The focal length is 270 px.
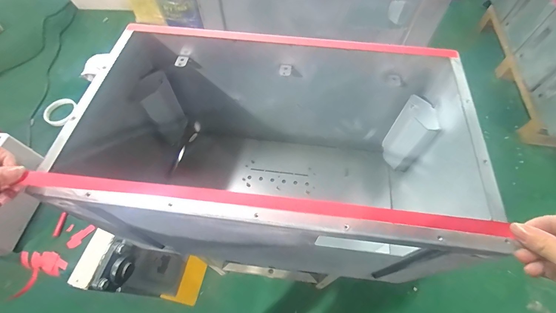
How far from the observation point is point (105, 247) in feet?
1.87

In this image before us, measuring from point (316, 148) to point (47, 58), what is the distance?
91.9 centimetres

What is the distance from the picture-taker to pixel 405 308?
1.15m

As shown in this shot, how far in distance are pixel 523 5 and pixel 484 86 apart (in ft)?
1.80

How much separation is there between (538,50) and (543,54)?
0.07 meters

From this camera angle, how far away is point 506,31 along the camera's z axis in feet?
5.90

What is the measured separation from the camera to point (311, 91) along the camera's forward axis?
0.55 metres

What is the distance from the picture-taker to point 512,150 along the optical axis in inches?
60.02

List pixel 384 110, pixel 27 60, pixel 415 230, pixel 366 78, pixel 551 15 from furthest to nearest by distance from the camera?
pixel 551 15 → pixel 27 60 → pixel 384 110 → pixel 366 78 → pixel 415 230

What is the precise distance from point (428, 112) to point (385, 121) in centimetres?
13.1

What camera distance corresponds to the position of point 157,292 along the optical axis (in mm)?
795

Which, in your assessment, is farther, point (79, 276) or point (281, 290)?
point (281, 290)

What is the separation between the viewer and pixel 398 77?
1.562 feet

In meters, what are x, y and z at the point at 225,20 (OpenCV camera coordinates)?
(-0.128, -0.330, 0.664)

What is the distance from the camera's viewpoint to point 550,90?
142.1 centimetres

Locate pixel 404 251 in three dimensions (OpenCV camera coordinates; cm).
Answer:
(17.3, 13.0, 37.4)

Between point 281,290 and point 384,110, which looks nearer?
point 384,110

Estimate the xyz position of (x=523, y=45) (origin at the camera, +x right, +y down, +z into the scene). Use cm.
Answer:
(146.3, -66.3, 163.1)

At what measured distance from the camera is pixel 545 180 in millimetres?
1485

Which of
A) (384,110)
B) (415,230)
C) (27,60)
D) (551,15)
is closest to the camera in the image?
(415,230)

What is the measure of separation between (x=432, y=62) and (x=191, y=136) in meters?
0.56

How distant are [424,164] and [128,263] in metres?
0.64

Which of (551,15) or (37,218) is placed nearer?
(37,218)
